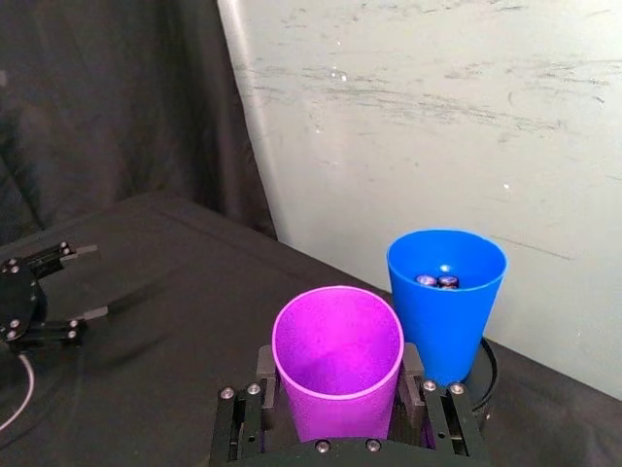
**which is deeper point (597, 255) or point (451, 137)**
point (451, 137)

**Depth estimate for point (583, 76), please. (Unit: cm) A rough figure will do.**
44

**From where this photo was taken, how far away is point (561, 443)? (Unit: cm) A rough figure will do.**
29

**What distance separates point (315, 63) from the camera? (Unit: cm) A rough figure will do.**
74

